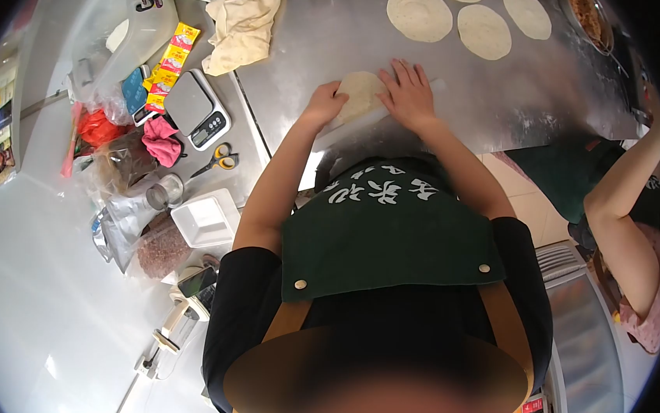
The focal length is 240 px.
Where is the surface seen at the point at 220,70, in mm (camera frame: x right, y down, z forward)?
(-245, -319, 444)

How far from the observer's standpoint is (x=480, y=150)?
461 millimetres

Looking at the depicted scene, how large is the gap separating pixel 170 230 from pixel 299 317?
0.668m

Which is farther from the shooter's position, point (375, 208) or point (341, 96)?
point (341, 96)

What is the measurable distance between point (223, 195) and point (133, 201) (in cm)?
31.8

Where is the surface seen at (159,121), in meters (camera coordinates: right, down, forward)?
(-0.489, -0.259, 0.533)

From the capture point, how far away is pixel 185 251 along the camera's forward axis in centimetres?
70.7

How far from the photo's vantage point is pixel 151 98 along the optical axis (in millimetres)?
463

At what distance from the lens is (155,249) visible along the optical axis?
1.899 ft

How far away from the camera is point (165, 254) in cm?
61.9

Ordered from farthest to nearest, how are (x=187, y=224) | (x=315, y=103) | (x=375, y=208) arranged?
(x=187, y=224) → (x=315, y=103) → (x=375, y=208)

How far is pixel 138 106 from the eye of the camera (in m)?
0.496

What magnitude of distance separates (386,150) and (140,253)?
2.672 ft

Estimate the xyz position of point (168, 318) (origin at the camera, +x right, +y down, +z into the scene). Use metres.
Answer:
(-0.575, 0.394, 0.640)

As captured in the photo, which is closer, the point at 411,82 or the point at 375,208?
the point at 375,208

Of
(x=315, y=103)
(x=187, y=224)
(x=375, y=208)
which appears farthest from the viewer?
(x=187, y=224)

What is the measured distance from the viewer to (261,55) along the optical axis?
0.415 meters

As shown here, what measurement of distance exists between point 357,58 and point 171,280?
36.69 inches

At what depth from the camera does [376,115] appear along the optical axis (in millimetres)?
475

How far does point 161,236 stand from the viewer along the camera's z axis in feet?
2.006

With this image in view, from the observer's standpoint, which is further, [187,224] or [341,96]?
[187,224]

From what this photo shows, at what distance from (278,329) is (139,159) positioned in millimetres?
695

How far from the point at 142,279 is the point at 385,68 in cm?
97.5
